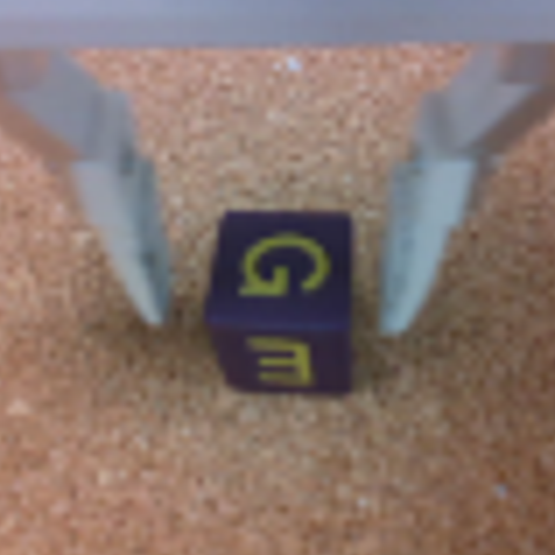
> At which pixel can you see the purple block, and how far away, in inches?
(277,312), 6.5 inches
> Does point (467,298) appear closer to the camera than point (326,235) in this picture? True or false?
False.
